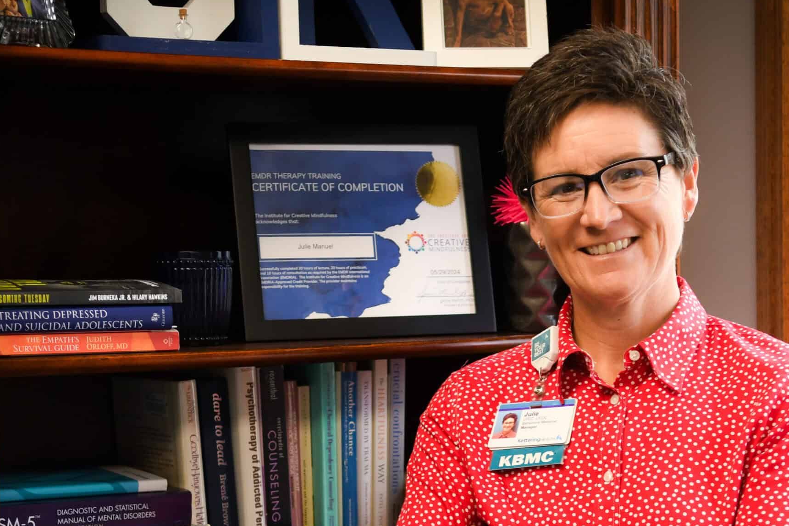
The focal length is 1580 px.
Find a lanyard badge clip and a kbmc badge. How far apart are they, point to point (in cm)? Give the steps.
Lanyard badge clip: pixel (544, 356), depth ≈ 155.6 cm
Kbmc badge: pixel (525, 457), depth ≈ 149.5 cm
Offset across the image ≈ 9.8 cm
Depth offset = 155.6 - 149.5 = 6.1 cm
Straight-line distance = √(offset across the image² + depth offset²) = √(9.8² + 6.1²) = 11.5 cm
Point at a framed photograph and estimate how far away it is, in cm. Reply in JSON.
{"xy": [361, 232], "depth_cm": 182.8}
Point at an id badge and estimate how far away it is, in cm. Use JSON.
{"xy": [530, 434], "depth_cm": 150.3}
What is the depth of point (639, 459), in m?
1.454
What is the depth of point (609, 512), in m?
1.447
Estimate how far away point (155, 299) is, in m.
1.673
